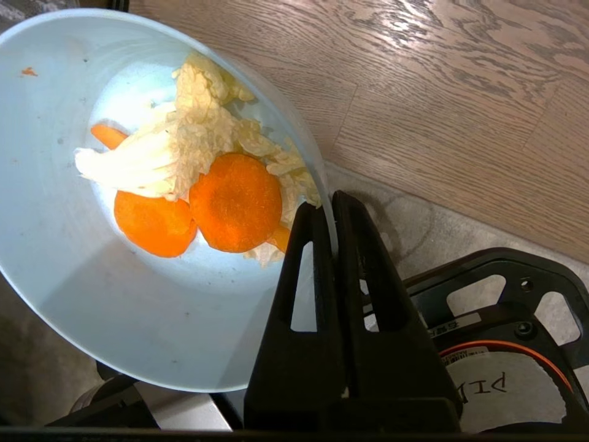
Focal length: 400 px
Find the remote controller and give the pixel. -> No remote controller in view, so I can't say.
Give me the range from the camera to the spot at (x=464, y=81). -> about 26in
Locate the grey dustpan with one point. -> I can't answer that: there isn't a grey dustpan in the photo.
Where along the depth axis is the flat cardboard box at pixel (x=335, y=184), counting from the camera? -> There isn't a flat cardboard box in this view.
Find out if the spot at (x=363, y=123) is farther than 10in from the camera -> yes
